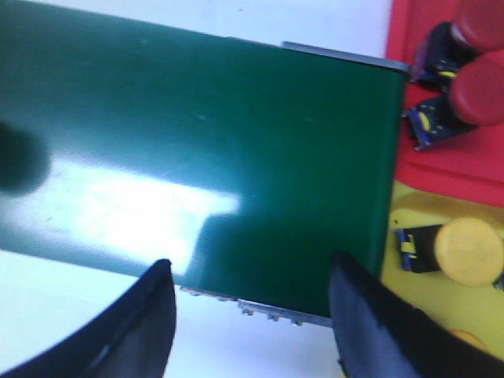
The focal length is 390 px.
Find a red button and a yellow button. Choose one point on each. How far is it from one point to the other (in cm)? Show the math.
Red button: at (476, 92), depth ~ 22.4 cm
Yellow button: at (468, 246), depth ~ 21.4 cm
Offset in the image plane ~ 8.7 cm
Depth offset = 22.4 - 21.4 = 1.0 cm
Total distance = sqrt(offset in the image plane**2 + depth offset**2) = sqrt(8.7**2 + 1.0**2) = 8.8 cm
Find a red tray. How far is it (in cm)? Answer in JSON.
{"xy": [462, 168], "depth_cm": 29.3}
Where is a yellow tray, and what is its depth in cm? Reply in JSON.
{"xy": [473, 310], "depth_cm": 28.3}
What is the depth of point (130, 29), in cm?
23.0
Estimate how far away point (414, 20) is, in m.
0.31
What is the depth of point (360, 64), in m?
0.23
